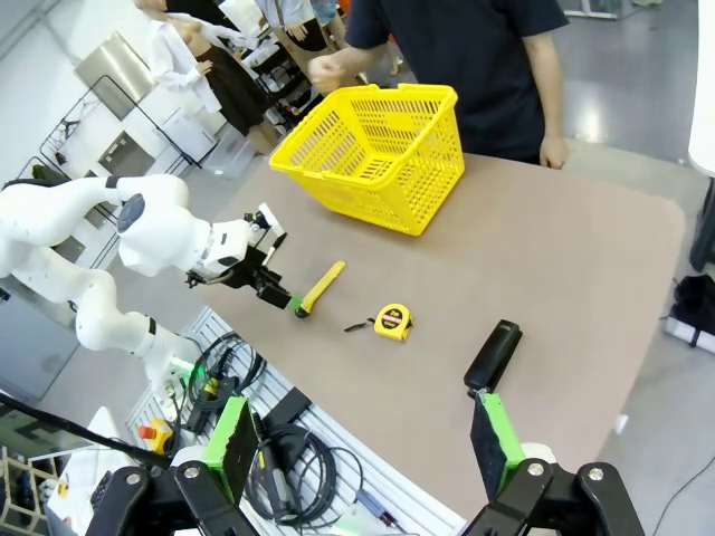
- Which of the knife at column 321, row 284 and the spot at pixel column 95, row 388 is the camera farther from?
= spot at pixel column 95, row 388
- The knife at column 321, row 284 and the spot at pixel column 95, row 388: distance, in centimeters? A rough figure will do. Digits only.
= 310
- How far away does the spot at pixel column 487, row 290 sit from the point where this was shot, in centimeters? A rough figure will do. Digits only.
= 63
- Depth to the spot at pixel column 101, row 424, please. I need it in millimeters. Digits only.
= 1110
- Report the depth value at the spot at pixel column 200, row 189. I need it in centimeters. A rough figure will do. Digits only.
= 374
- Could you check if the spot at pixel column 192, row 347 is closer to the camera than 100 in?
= yes
